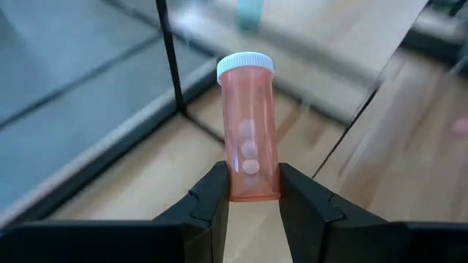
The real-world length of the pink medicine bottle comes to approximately 66 mm.
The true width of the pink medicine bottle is 23 mm.
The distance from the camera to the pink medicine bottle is 101 mm.
